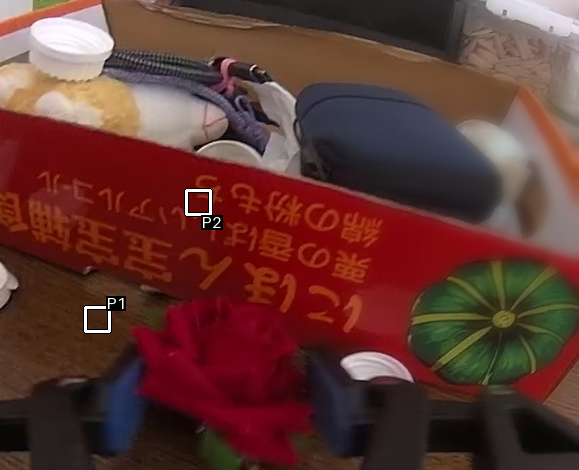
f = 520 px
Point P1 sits 18.6 cm from the camera.
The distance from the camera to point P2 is 16.5 cm.
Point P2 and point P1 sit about 6.3 cm from each other.
